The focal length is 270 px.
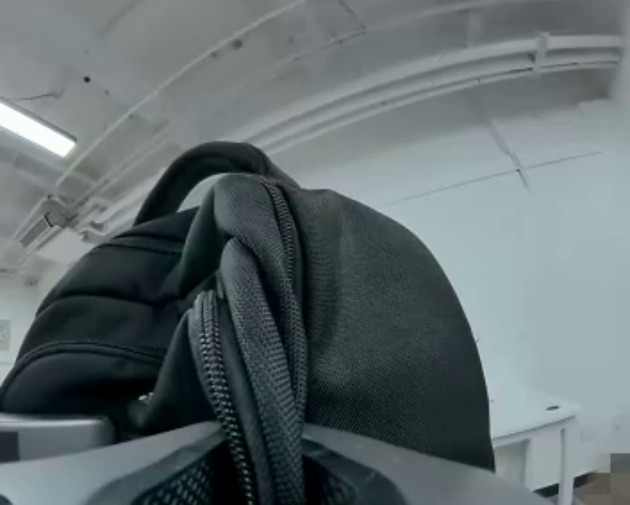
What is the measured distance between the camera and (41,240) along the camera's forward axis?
2358mm

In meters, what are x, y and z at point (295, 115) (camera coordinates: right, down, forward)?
(-0.108, -0.941, 1.780)

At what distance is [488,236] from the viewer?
1733 millimetres

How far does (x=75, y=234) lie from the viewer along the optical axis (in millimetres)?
2405

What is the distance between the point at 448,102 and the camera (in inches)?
84.93

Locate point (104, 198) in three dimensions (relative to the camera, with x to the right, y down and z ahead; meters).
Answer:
(-2.296, -0.682, 2.437)

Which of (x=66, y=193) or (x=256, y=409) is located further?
(x=66, y=193)

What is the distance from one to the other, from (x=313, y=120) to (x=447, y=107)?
46.72 inches

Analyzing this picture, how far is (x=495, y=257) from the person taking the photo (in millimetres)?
1673

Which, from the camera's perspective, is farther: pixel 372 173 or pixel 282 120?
pixel 372 173

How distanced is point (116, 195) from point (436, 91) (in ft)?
10.808

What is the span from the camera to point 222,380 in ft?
0.243

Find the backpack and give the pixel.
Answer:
(261, 323)

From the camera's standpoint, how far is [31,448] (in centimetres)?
6.9

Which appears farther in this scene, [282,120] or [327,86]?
[327,86]

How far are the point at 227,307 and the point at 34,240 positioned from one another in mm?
4021

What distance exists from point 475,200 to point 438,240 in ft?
1.333

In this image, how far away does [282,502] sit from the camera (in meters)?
0.061
